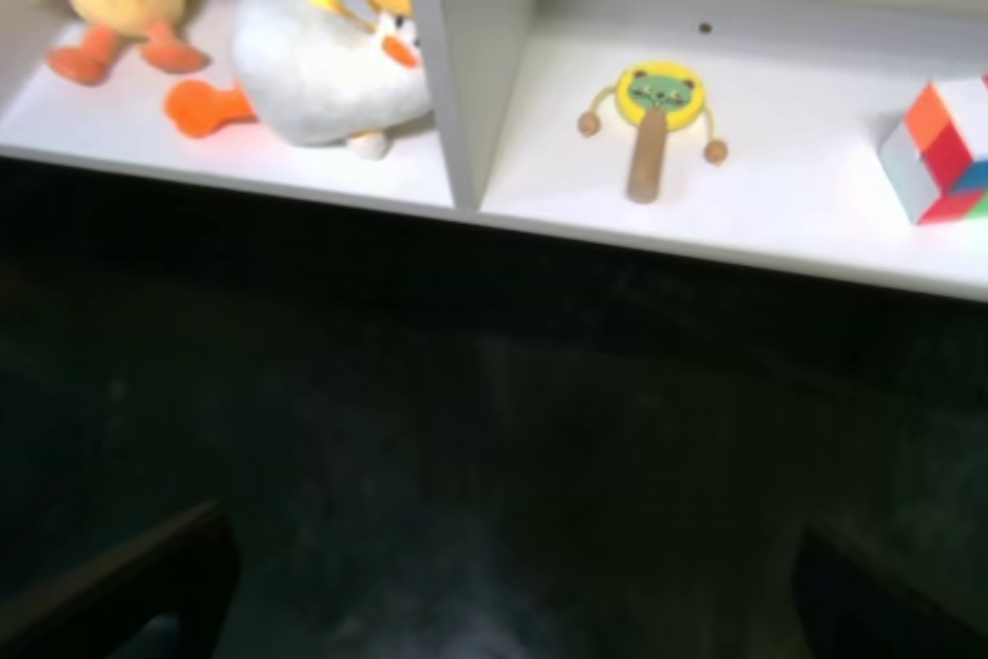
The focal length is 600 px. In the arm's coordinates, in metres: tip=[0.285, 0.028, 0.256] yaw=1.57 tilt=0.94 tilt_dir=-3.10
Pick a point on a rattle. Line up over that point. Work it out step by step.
Rattle: at (644, 125)
Going straight down, the gripper lands at: (548, 587)
Offset right in the picture ≈ 0.052 m
Offset up in the picture ≈ 0.234 m
Picture right, in the arm's axes = (cos(yaw), sin(yaw)) = (cos(1.57), sin(1.57)) = (0.001, 1.000)
Picture up, in the arm's axes = (-sin(yaw), cos(yaw)) = (-1.000, 0.001)
Move = offset right × picture right + offset up × picture up = 0.052 × (0.001, 1.000) + 0.234 × (-1.000, 0.001) = (-0.234, 0.052) m
New position = tip + move = (0.285, 0.028) + (-0.234, 0.052) = (0.051, 0.080) m
Distance to move = √((-0.234)² + 0.052²) = 0.240 m
Already lined up (within 0.02 m)? 0.240 ≥ 0.02, so no
